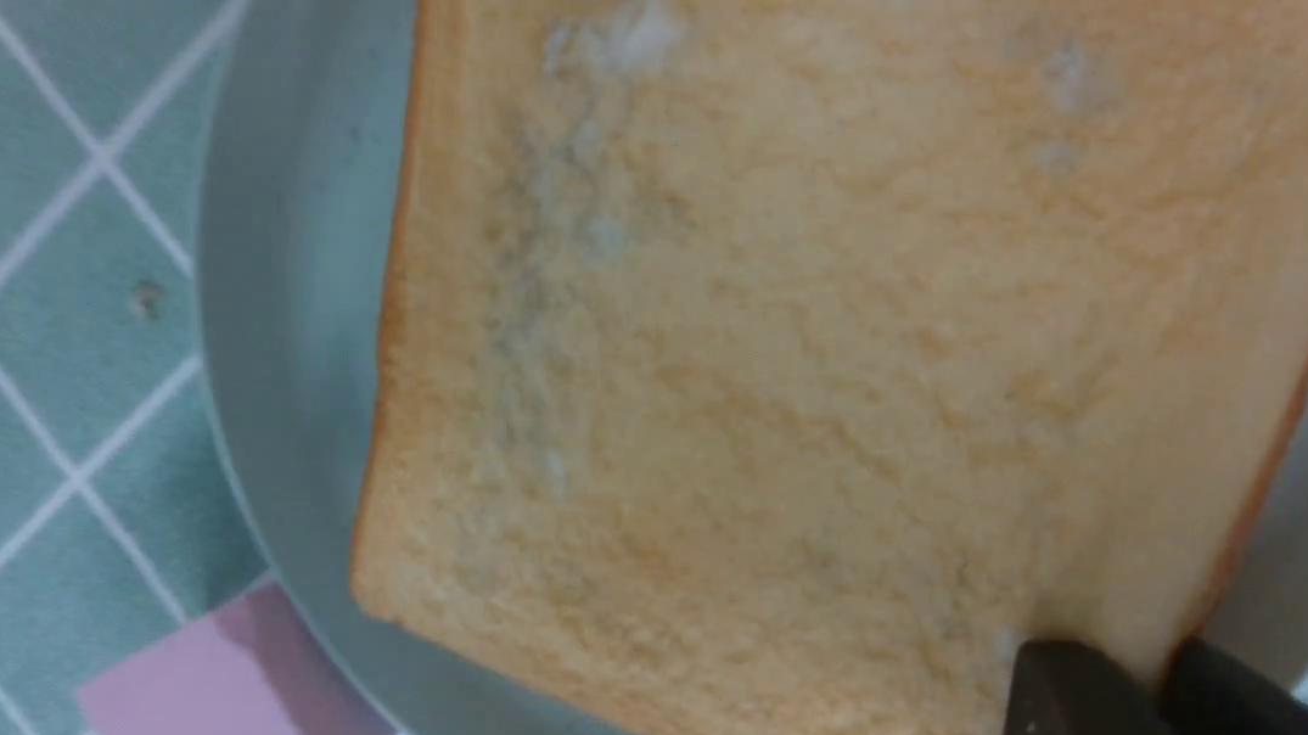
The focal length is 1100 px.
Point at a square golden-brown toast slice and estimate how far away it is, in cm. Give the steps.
Position in the image: (778, 403)
Endpoints: (381, 338), (1277, 449)
Size in pixels = sqrt((1277 - 381)^2 + (449 - 338)^2) = 903 px
Physical size: about 10.2 cm
Depth = focal length * physical size / size in pixels = 1100 * 10.2 / 903 = 12.4 cm
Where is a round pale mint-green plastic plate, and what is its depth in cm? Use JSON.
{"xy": [280, 366], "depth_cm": 19.2}
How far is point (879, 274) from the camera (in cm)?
11.5
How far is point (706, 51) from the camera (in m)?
0.118
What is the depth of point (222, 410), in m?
0.189
